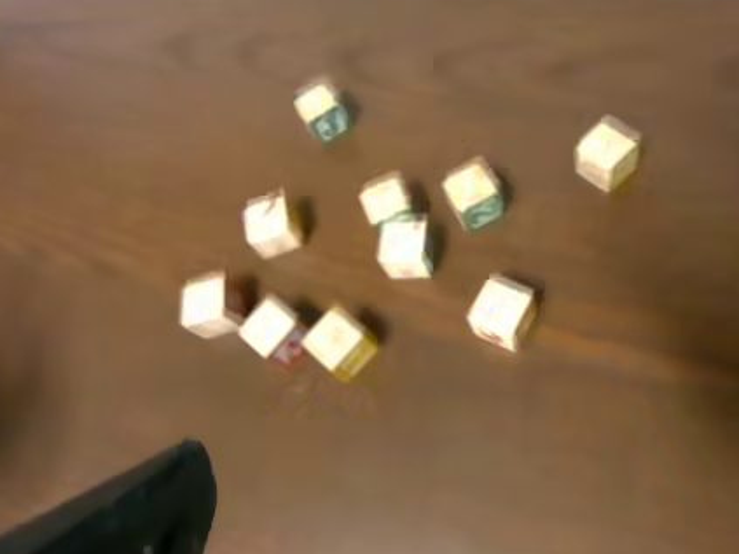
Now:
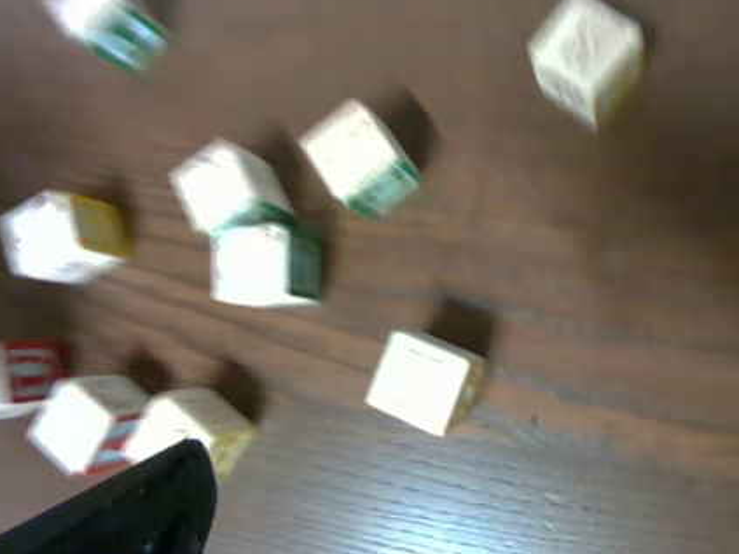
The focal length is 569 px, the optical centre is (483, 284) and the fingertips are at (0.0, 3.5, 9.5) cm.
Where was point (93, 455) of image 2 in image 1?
[275, 348]
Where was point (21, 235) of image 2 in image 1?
[254, 217]
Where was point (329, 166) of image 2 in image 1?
[457, 193]
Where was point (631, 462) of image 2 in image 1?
[627, 373]
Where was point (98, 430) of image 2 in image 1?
[283, 331]
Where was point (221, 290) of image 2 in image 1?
[381, 254]
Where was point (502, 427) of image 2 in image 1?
[544, 352]
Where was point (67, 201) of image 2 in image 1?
[285, 200]
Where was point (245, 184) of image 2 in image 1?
[404, 199]
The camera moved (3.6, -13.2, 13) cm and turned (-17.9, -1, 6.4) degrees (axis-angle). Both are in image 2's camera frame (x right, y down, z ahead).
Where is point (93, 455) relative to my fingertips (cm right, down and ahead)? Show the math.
In image 1: (275, 348)
Lens distortion: small
Corrected for the turn = (275, 348) rotated by (17.9, 1, -6.4) degrees = (283, 192)
Disparity in y = 192 - 455 = -263 px
Pixels from centre = 192 - 284 = -92 px
Depth = (focal length * move down - pixels from centre * move ahead) / disparity = (569 * (-13.2) - (-92) * 13) / (-263) = (-7510.8 - (-1196)) / (-263) = -6314.8 / (-263) = 24.0 cm
Right of the camera ~ -16.7 cm
Down from the camera ~ 7.3 cm
From the fingertips = (right, down, depth) - fingertips = (-16.7, 7.3, 24.0) - (0.0, 3.5, 9.5) = (-16.7, 3.8, 14.5) cm
Is that point where the fingertips would close? no
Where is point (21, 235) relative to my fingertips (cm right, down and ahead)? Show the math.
In image 1: (254, 217)
Lens distortion: small
Corrected for the turn = (254, 217) rotated by (17.9, 1, -6.4) degrees = (230, 54)
Disparity in x = 230 - 21 = 209 px
Pixels from centre = 230 - 483 = -253 px
Depth = (focal length * move right - pixels from centre * move ahead) / disparity = (569 * 3.6 - (-253) * 13) / 209 = (2048.4 - (-3289)) / 209 = 5337.4 / 209 = 25.5 cm
Right of the camera ~ -21.0 cm
Down from the camera ~ -2.2 cm
From the fingertips = (right, down, depth) - fingertips = (-21.0, -2.2, 25.5) - (0.0, 3.5, 9.5) = (-21.0, -5.7, 16.0) cm
Is that point where the fingertips would close? no
